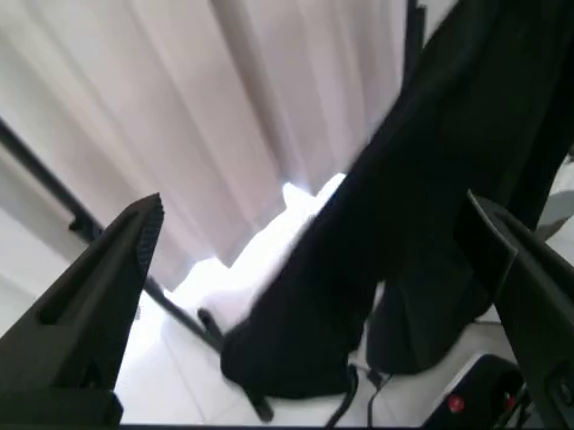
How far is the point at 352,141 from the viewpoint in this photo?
1.36m

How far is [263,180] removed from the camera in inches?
49.69

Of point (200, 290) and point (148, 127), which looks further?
point (200, 290)

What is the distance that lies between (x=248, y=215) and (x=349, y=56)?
590 mm

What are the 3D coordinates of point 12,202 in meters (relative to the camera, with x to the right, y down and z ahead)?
(-0.645, -0.029, 0.888)

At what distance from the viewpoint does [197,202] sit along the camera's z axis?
3.805 ft

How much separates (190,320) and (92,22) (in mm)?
666

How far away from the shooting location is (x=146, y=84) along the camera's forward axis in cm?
88.7

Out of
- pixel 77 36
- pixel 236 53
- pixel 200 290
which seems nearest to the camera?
pixel 77 36

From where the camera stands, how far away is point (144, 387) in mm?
1119

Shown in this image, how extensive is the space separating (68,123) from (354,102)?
0.83 meters

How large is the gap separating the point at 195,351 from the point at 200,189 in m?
0.49

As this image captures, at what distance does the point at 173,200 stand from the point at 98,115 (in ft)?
1.04

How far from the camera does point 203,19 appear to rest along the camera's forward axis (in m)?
0.88

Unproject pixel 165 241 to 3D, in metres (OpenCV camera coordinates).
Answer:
(-0.383, 0.086, 1.211)

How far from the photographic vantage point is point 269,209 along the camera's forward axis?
1.36 metres

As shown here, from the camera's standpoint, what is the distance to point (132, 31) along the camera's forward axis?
0.81 meters

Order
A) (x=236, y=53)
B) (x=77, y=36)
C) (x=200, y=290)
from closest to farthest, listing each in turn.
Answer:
1. (x=77, y=36)
2. (x=236, y=53)
3. (x=200, y=290)

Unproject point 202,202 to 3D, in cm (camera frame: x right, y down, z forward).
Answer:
(-25.6, -3.6, 116.8)

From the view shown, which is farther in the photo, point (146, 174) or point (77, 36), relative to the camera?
point (146, 174)

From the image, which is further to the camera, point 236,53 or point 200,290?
point 200,290

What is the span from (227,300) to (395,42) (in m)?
0.98

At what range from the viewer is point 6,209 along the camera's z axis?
879 mm
